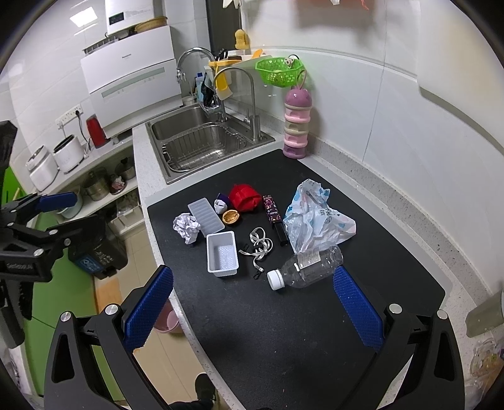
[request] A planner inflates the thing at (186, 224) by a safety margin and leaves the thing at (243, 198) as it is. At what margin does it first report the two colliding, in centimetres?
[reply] 8.7 cm
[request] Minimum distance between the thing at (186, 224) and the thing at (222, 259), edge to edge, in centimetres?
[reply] 2.3 cm
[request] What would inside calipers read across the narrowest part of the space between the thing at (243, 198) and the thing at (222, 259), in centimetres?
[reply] 6.6 cm
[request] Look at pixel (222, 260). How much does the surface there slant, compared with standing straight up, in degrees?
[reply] 89°
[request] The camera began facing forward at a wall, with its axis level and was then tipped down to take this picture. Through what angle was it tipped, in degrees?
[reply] 46°
